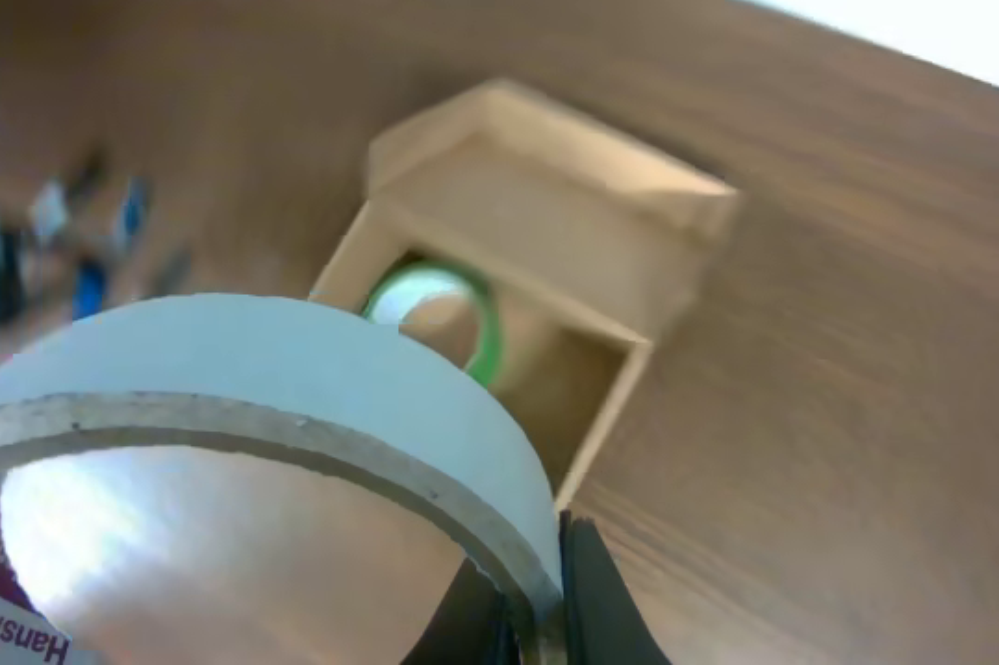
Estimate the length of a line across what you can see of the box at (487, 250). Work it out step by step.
Real span ≈ 20.1 cm
Edge pixels: (367, 176), (651, 351)
Apparent span = √((651 - 367)² + (351 - 176)²) = 334 px
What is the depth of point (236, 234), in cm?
48.5
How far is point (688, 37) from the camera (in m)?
0.47
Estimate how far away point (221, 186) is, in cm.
49.5
